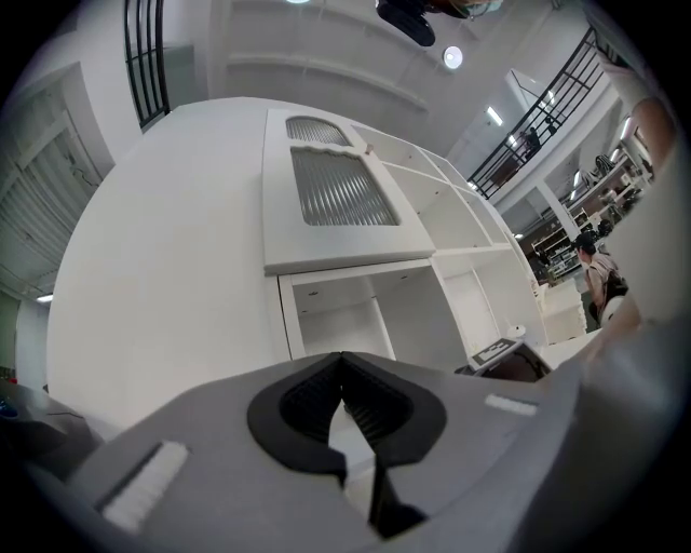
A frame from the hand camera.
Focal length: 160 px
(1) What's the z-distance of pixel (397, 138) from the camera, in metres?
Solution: approximately 0.621m
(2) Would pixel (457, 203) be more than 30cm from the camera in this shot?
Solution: yes
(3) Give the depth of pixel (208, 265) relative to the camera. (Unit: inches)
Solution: approximately 15.1in
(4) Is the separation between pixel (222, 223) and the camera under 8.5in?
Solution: no
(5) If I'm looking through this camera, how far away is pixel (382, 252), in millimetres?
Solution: approximately 240mm
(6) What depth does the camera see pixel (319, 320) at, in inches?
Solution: approximately 16.6in
